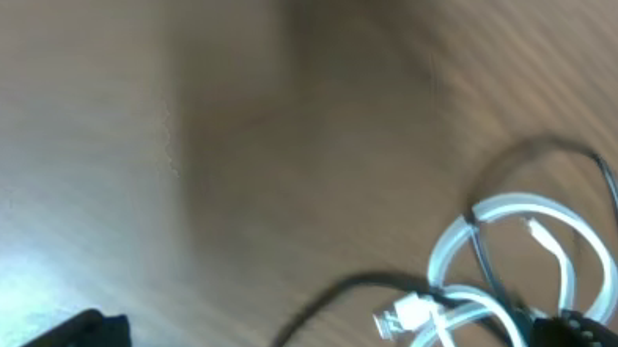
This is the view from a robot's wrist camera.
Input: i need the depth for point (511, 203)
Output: approximately 29.2 cm
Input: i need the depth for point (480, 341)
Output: approximately 28.4 cm
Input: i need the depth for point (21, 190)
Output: approximately 22.1 cm
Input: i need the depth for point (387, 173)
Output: approximately 27.0 cm
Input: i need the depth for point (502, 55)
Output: approximately 29.4 cm
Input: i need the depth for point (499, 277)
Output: approximately 28.9 cm
